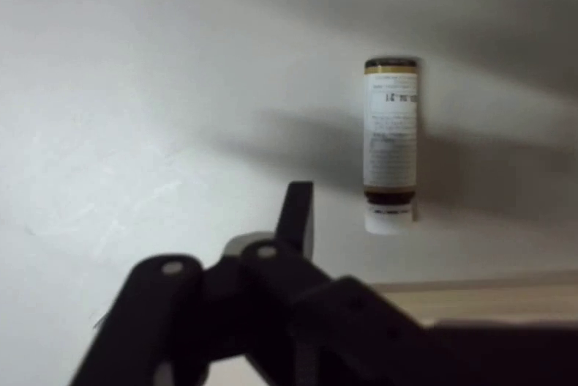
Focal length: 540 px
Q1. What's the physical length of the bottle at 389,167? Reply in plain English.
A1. Around 83 mm long.

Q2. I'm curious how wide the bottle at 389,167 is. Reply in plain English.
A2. About 24 mm.

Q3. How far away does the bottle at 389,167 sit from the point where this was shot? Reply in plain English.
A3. Looks like 251 mm.

